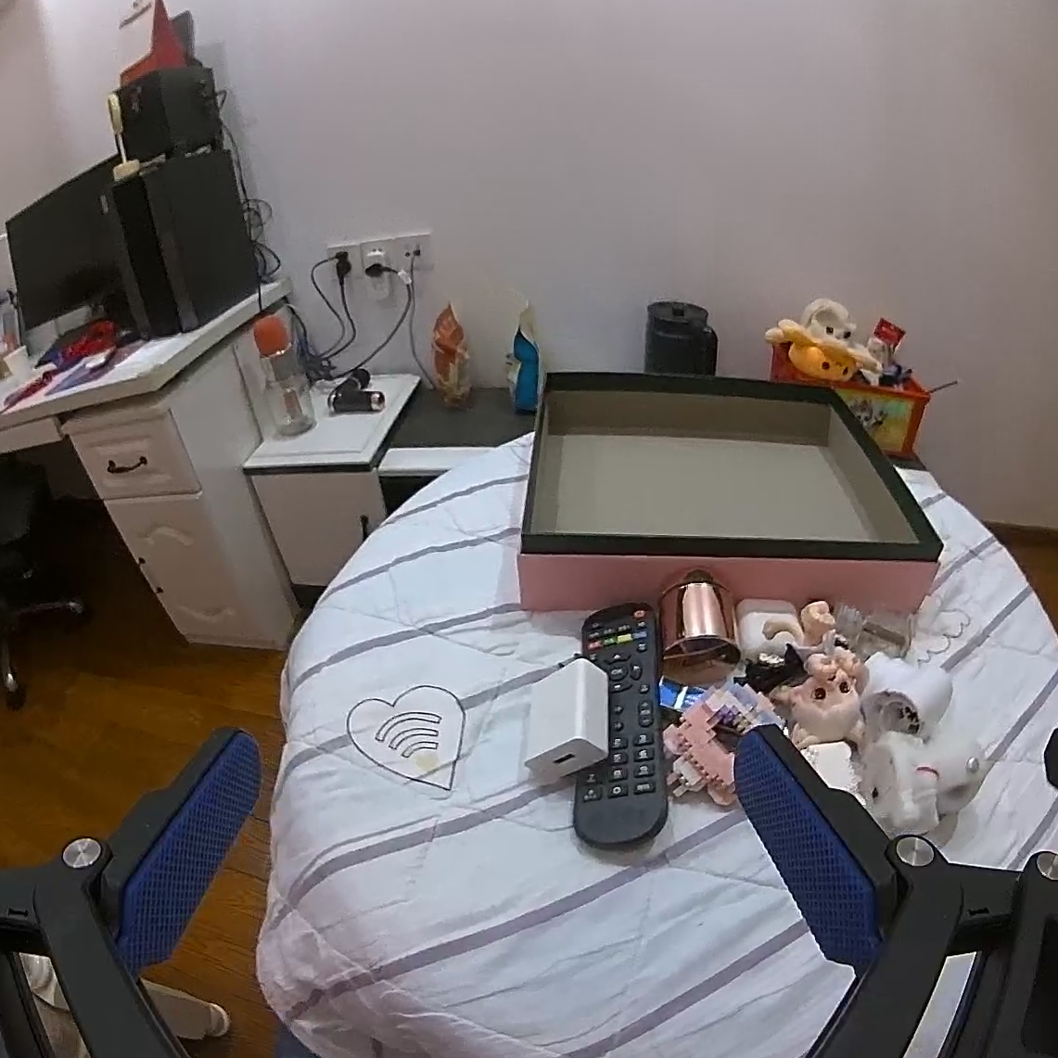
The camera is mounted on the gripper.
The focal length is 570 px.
What is the longest measurement of the white charger at pixel (570, 702)? Answer: Approximately 5.9 centimeters.
between the pink box at pixel (657, 476) and the black remote at pixel (617, 795) which is further from camera Answer: The pink box.
